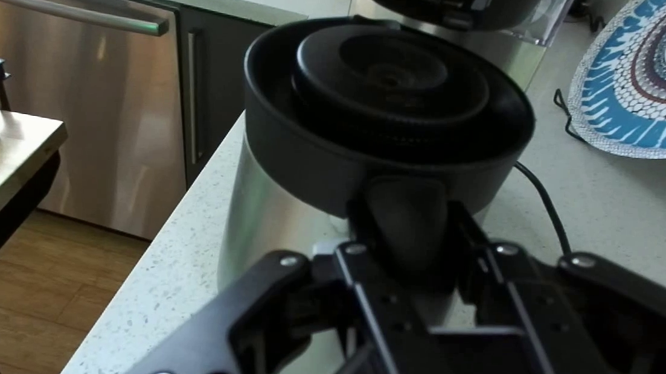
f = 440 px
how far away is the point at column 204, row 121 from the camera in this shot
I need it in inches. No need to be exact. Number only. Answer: 40
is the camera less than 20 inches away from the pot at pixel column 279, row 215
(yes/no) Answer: yes
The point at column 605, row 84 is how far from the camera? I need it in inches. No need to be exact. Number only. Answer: 26
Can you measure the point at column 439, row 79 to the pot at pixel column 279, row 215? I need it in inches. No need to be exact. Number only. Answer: 3
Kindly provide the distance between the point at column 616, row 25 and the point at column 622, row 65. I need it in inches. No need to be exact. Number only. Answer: 4
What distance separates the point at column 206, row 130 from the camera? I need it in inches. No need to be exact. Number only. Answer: 41
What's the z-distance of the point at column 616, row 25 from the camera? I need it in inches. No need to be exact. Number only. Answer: 29
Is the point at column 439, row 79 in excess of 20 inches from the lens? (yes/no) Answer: no
